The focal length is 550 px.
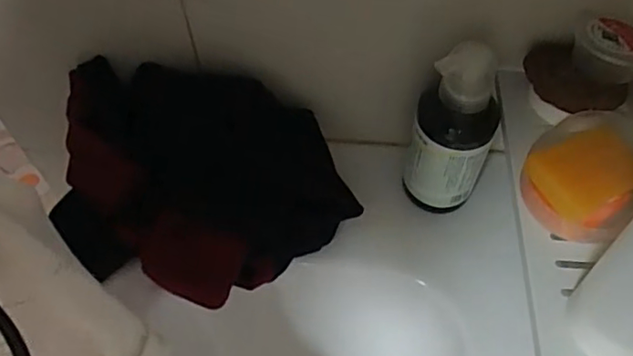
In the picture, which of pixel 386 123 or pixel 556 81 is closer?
pixel 556 81

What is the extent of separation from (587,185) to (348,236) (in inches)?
9.19

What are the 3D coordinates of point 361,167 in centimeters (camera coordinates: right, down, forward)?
(4.9, -1.1, 58.4)

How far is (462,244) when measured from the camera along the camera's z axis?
52.7 centimetres

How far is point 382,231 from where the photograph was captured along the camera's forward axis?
0.541 metres

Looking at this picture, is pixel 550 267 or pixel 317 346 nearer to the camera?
pixel 550 267

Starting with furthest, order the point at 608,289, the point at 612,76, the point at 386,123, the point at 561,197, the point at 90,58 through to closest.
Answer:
the point at 386,123 → the point at 90,58 → the point at 612,76 → the point at 561,197 → the point at 608,289

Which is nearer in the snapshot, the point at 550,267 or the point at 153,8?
the point at 550,267

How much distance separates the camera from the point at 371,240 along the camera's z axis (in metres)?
0.535

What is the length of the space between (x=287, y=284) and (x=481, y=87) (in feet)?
0.832

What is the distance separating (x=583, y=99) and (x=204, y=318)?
0.370 m

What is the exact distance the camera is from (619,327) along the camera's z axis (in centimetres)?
30.6

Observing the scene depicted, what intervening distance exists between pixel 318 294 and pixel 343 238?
0.056 meters

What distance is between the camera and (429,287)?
0.507m

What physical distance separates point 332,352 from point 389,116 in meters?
0.243

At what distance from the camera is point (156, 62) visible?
20.27 inches

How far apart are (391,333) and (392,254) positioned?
0.246 feet

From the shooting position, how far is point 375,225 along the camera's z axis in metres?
0.544

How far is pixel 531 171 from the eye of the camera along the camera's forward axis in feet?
1.253

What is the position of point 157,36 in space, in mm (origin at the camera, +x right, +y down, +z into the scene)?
(-135, -122, 489)

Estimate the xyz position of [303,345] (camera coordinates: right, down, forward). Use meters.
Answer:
(-0.011, 0.158, 0.535)

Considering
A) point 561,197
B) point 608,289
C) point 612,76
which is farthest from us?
point 612,76

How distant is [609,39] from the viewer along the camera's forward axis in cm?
41.1
